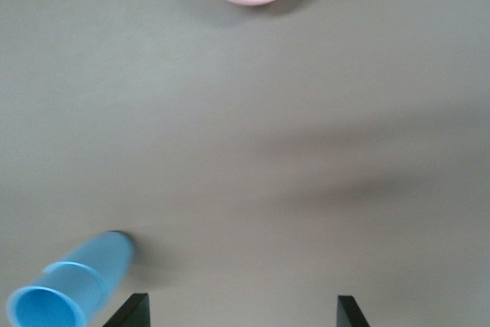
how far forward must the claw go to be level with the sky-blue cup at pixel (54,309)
~195 millimetres
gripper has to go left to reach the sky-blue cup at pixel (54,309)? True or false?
true
